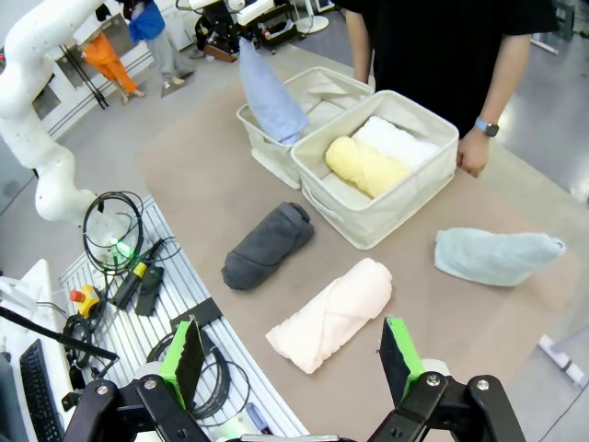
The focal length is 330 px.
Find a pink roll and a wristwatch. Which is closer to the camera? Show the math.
Pink roll: pixel (314, 333), depth: about 50.7 cm
Wristwatch: pixel (490, 129), depth: about 65.7 cm
Depths: 50.7 < 65.7
Closer to the camera: pink roll
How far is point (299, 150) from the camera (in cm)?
66.1
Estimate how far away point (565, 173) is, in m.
1.539
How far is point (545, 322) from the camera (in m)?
0.468
